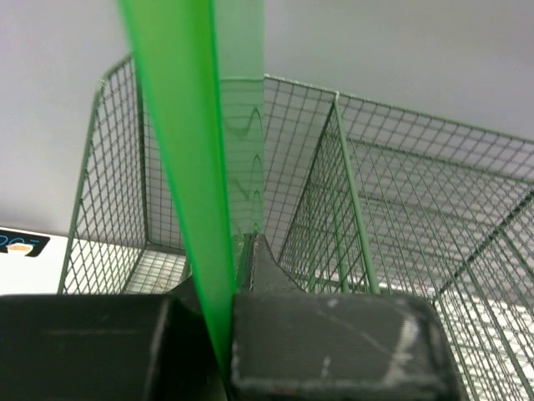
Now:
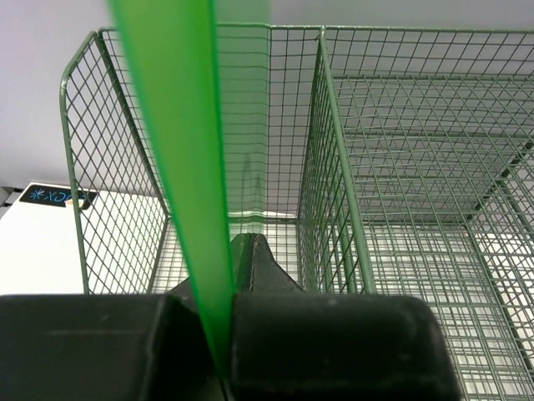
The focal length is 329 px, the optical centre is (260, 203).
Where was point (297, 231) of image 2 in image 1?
hidden
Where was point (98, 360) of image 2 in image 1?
on the gripper
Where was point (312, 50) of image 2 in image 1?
[324, 110]
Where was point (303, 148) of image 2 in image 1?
[296, 198]
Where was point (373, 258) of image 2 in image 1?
hidden
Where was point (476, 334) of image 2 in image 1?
hidden
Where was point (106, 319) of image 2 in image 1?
on the gripper
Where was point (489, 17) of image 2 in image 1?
[462, 108]
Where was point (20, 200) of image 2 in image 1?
out of view
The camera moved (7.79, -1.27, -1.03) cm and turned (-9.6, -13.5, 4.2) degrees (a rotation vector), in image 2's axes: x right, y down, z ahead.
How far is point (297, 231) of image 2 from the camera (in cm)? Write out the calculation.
Match in image 1: hidden, so can't triangulate
Depth ≈ 43.1 cm
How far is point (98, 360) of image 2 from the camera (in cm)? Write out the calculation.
Match in image 1: it moves with the camera, so can't triangulate
Depth ≈ 2.9 cm
